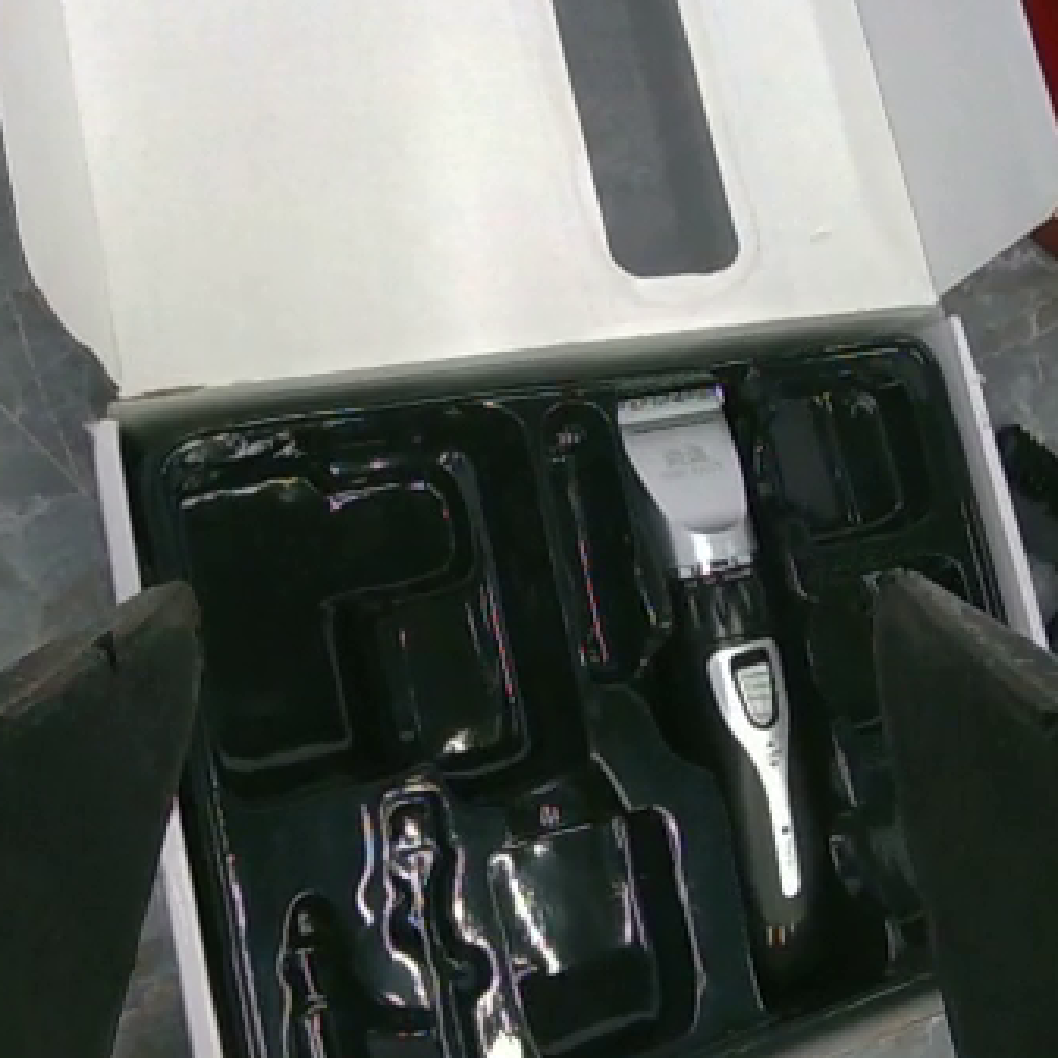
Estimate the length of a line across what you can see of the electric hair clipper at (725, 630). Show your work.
Real size: about 17.2 cm
Edge pixels: (666, 394), (806, 952)
Size in pixels = sqrt((806 - 666)^2 + (952 - 394)^2) = 575 px
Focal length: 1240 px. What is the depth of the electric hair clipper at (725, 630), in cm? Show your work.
Distance = focal length * real size / size in pixels = 1240 * 17.2 / 575 = 37.1 cm
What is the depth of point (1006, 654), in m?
0.114
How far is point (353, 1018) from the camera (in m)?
0.304
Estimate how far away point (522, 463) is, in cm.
35.3
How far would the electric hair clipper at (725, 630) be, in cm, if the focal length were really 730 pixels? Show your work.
Distance = focal length * real size / size in pixels = 730 * 17.2 / 575 = 21.8 cm
